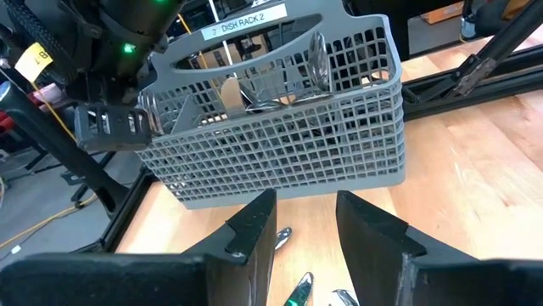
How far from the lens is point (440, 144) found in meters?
0.33

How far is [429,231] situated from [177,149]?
0.28 m

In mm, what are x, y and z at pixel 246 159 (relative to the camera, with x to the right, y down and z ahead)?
(-32, 4, 321)

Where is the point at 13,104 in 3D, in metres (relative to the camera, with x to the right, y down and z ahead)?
(-1.382, -0.269, 1.443)

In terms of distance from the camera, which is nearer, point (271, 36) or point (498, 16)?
point (271, 36)

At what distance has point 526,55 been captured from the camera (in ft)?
1.22

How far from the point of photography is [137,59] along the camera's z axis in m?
0.23

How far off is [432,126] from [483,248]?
176mm

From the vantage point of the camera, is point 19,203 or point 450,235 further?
point 19,203

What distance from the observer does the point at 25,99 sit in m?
1.48

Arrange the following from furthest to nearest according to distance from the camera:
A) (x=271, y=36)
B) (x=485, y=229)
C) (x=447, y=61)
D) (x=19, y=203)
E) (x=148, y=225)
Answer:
(x=19, y=203), (x=447, y=61), (x=148, y=225), (x=271, y=36), (x=485, y=229)

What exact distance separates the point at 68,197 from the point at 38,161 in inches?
53.66

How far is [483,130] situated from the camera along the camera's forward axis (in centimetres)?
32.4

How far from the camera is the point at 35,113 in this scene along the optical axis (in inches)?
59.85

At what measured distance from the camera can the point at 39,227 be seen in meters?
2.18

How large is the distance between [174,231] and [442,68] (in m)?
0.49

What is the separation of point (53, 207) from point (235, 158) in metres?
2.79

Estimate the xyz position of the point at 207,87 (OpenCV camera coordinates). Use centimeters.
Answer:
(-8.7, -8.8, 35.8)

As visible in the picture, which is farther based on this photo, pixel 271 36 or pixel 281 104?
pixel 271 36

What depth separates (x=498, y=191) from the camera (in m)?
0.26

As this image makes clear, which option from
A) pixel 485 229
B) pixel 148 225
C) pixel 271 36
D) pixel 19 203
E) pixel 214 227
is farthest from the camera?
pixel 19 203

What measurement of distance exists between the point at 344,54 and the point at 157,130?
0.764ft

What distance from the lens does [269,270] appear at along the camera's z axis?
90 mm
